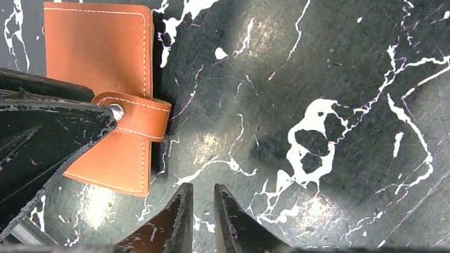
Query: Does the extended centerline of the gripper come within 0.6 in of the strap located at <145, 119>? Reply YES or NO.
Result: NO
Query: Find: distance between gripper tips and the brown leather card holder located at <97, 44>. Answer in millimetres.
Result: It measures 99 mm.
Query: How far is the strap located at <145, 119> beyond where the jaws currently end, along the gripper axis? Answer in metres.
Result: About 0.043 m.
